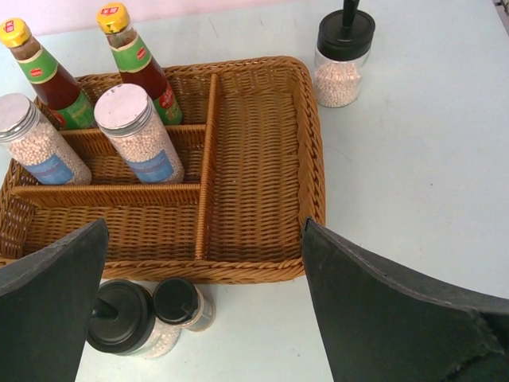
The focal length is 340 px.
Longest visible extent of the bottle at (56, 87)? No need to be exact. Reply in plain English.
I'd guess 157mm.

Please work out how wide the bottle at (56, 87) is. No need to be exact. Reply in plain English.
Roughly 42mm.

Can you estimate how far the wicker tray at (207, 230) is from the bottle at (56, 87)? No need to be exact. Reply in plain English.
Around 257mm.

